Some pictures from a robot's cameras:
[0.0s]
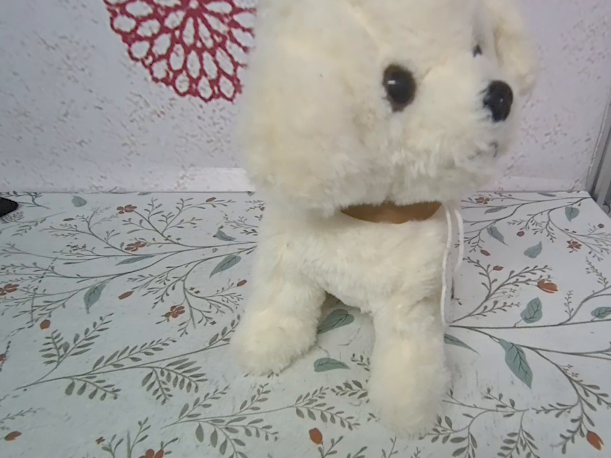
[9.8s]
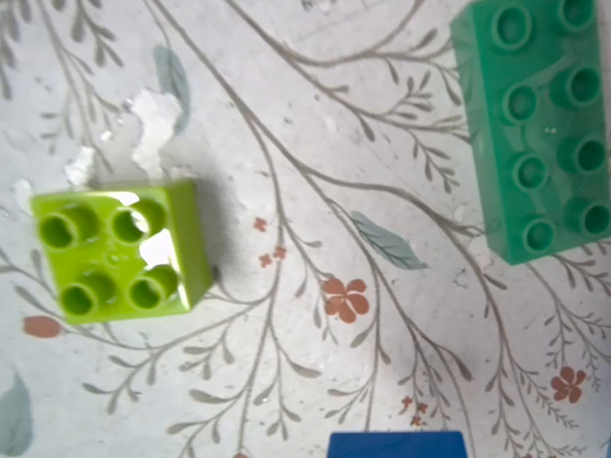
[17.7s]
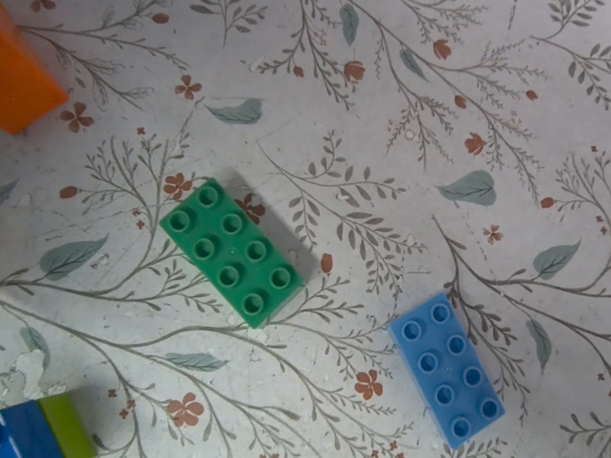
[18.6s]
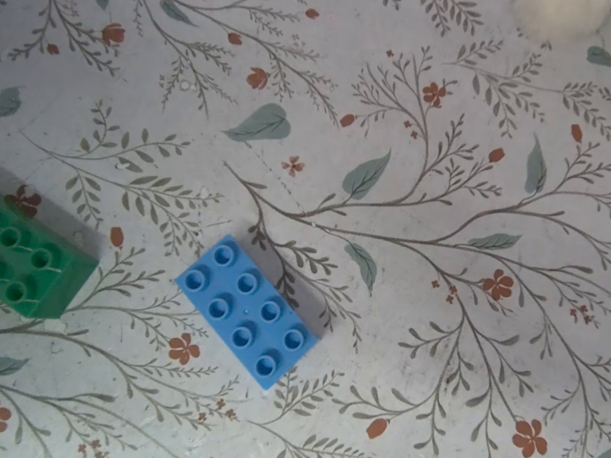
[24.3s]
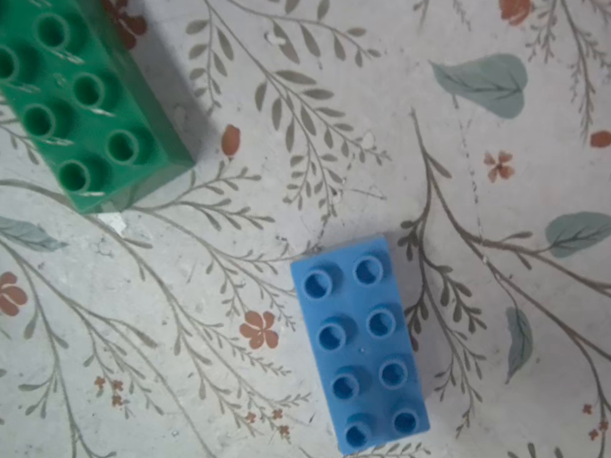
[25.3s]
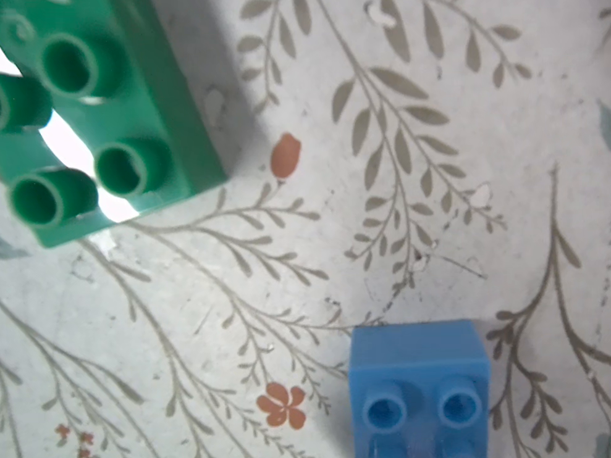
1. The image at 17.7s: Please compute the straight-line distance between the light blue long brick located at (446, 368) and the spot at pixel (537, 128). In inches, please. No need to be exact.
The distance of the light blue long brick located at (446, 368) from the spot at pixel (537, 128) is about 6 in.
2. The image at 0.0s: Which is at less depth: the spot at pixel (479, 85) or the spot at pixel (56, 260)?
Between the spot at pixel (479, 85) and the spot at pixel (56, 260), the one that comes first in depth is the spot at pixel (479, 85).
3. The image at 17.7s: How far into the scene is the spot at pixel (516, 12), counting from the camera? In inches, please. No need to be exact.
By my estimate, the spot at pixel (516, 12) is 10 in from the camera.
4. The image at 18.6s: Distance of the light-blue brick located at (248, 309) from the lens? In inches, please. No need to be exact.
In camera coordinates, the light-blue brick located at (248, 309) has a depth of 8 in.
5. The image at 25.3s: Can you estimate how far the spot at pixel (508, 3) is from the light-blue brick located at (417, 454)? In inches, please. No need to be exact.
As the crow flies, the light-blue brick located at (417, 454) to the spot at pixel (508, 3) is 4 in.
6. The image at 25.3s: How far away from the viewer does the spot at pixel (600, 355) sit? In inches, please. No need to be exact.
The estimated depth of the spot at pixel (600, 355) from the camera is 4 in.
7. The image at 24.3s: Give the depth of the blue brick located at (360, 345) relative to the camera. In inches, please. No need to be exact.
The distance between the camera and the blue brick located at (360, 345) comes out to 5 in.
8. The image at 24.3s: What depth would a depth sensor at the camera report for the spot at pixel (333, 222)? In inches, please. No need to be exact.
The scene depth at the spot at pixel (333, 222) is 6 in.
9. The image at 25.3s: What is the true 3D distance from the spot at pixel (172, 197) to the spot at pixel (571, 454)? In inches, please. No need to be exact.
Between the spot at pixel (172, 197) and the spot at pixel (571, 454), the distance is 5 in.
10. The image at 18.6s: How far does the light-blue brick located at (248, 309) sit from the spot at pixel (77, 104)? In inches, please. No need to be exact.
Measured point to point, the spot at pixel (77, 104) and the light-blue brick located at (248, 309) are 6 in apart.
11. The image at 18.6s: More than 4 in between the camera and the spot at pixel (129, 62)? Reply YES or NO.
YES
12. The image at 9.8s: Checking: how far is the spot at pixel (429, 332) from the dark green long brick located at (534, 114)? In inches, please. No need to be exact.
In the real scene, the spot at pixel (429, 332) and the dark green long brick located at (534, 114) are separated by 3 in, point to point.
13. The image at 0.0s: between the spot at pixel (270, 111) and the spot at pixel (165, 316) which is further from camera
Between the spot at pixel (270, 111) and the spot at pixel (165, 316), the object deeper in the scene is the spot at pixel (165, 316).
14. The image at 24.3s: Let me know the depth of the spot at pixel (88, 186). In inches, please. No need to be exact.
Looking through the camera, the spot at pixel (88, 186) is about 5 in away.
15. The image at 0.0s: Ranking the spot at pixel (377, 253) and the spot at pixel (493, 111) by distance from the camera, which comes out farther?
Measured from the camera, the farther of the spot at pixel (377, 253) and the spot at pixel (493, 111) is the spot at pixel (377, 253).
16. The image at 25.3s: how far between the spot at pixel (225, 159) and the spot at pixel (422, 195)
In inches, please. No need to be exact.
From the spot at pixel (225, 159) to the spot at pixel (422, 195) it is 2 in.
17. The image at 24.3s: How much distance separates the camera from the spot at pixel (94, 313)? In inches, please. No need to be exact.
The spot at pixel (94, 313) has a depth from the camera of 7 in.
